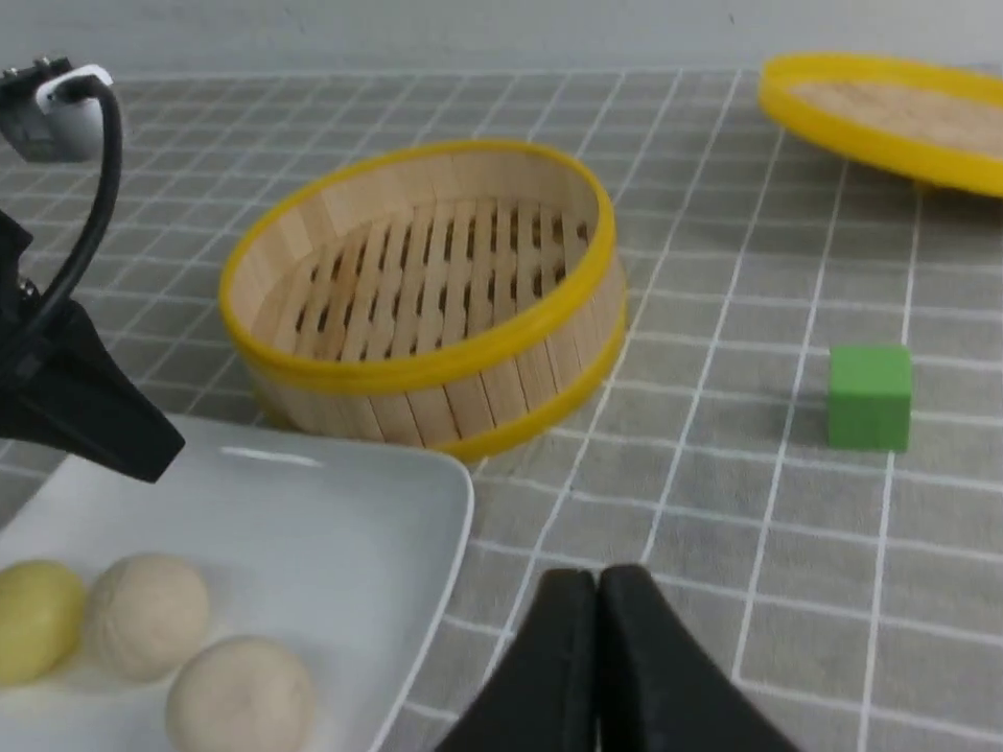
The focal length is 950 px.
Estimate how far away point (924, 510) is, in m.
0.41
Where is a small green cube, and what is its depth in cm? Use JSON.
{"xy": [870, 367], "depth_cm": 43.3}
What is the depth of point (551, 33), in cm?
81.3
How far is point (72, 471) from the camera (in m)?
0.49
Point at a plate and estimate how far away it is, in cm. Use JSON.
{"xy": [958, 128], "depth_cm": 58.5}
